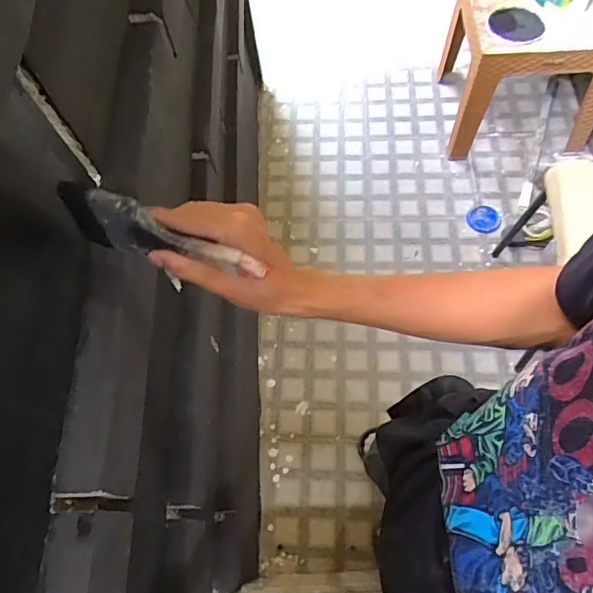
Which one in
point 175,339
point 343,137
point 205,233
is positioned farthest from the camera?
point 343,137

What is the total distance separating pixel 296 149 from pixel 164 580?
1655mm

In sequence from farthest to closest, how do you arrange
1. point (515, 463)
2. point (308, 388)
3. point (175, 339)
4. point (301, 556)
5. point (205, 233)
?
point (308, 388) → point (301, 556) → point (175, 339) → point (205, 233) → point (515, 463)

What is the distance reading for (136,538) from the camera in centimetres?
58.4

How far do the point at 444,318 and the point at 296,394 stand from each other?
112.9 cm

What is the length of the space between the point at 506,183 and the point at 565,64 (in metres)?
0.434

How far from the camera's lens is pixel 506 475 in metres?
0.318

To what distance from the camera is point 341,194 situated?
188.5 cm

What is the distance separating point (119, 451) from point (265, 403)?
1085mm

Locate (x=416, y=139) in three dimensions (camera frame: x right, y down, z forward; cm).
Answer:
(49.0, -64.3, 201.1)

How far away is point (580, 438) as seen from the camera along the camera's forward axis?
0.838ft

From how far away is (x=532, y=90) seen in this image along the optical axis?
2.073 m

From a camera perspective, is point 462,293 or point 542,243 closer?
point 462,293

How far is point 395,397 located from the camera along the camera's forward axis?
1.527m

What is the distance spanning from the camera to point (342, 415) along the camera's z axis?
4.860 ft

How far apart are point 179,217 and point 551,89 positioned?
2196mm

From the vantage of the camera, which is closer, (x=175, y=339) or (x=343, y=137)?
(x=175, y=339)

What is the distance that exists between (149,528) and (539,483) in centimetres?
50.3

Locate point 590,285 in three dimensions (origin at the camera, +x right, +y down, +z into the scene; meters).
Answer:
(0.210, -0.008, 0.352)

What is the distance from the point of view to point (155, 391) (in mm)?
675

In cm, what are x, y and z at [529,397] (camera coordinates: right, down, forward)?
(14.9, 6.4, 31.4)

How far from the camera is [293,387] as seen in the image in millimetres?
1532

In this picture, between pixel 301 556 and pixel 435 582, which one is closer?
pixel 435 582
